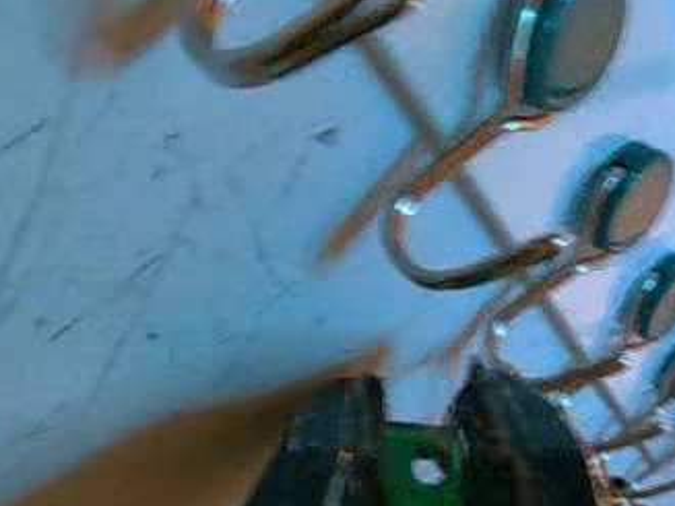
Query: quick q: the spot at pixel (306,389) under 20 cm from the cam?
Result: yep
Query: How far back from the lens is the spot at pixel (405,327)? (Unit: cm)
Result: It's roughly 11.9 cm from the lens.
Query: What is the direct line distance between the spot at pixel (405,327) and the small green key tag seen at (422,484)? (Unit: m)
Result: Roughly 0.025 m in a straight line.
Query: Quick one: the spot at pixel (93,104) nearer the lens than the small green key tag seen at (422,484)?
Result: yep
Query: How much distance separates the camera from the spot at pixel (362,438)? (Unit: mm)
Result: About 92 mm from the camera.
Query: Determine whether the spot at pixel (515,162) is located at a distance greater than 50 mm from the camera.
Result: yep
